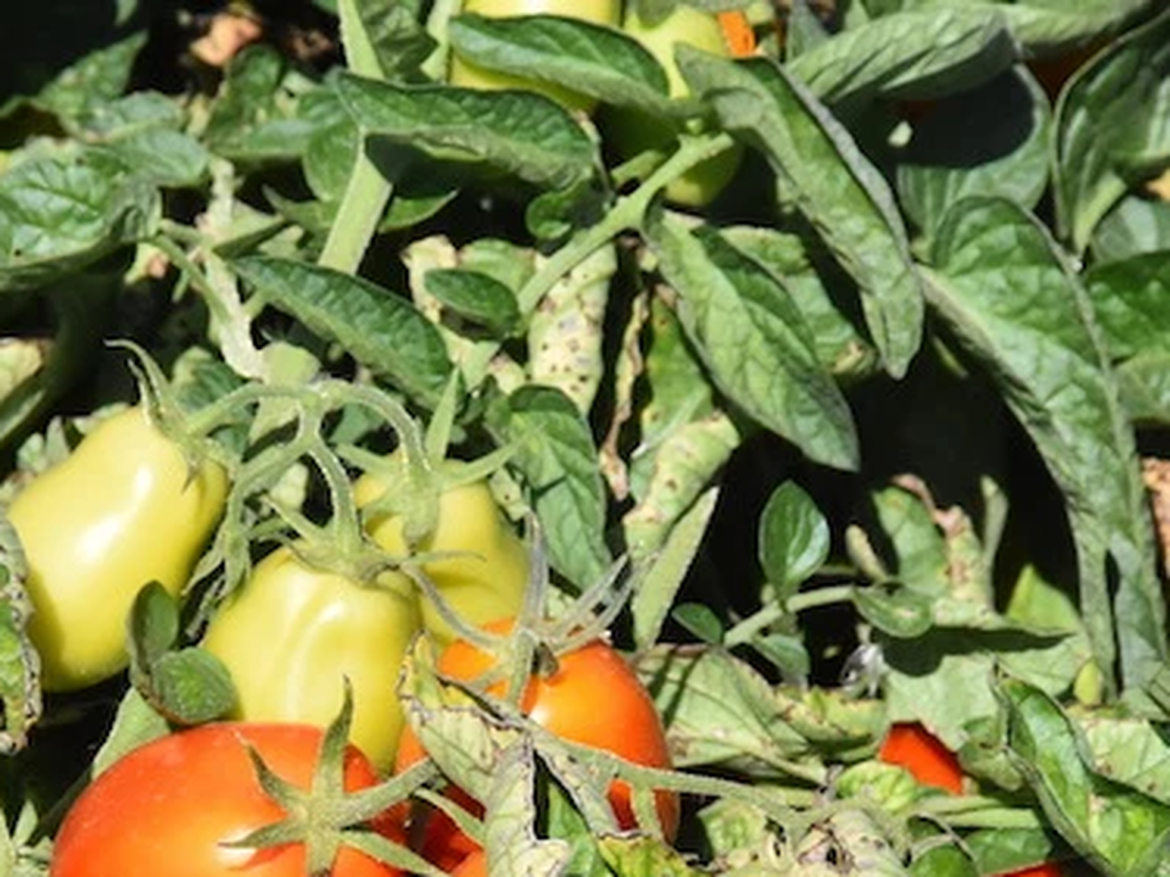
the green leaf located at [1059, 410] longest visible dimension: 105 millimetres
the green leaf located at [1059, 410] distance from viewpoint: 884 millimetres
